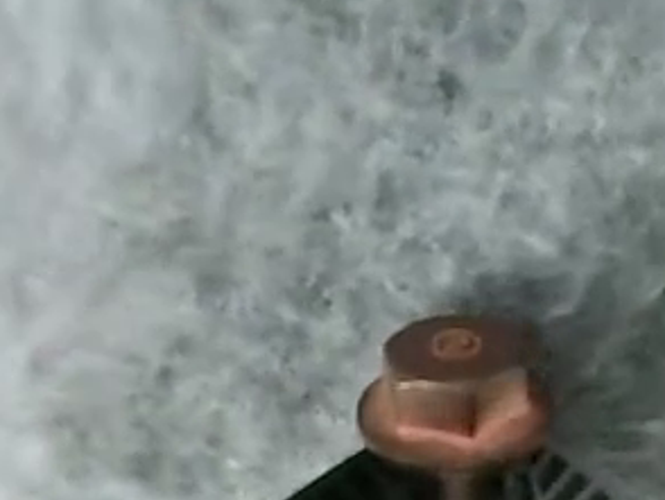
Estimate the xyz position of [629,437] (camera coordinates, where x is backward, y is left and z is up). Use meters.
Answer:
(-0.121, -0.036, -0.023)

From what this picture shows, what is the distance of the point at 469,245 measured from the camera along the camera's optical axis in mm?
117

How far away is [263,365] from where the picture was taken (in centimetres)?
12.9

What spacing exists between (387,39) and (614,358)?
0.045 m

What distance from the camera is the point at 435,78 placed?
111 millimetres

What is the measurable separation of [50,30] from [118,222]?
0.89 inches

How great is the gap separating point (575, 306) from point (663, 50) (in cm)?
3.1

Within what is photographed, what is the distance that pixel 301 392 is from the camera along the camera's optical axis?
0.425ft

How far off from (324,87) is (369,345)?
0.104 feet

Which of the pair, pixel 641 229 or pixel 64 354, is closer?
pixel 641 229

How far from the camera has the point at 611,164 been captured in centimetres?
10.9

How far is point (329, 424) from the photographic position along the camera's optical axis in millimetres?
131

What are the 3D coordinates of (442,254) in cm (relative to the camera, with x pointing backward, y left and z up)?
(-11.8, -1.3, 0.0)

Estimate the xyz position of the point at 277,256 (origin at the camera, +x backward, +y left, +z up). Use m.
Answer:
(-0.123, 0.006, -0.001)

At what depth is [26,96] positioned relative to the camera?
12.3cm

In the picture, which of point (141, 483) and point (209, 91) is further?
point (141, 483)

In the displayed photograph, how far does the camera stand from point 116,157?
0.123 m

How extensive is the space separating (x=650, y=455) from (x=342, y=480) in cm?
3.9

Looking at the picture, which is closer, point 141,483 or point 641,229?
point 641,229

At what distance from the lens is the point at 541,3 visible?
0.105 meters
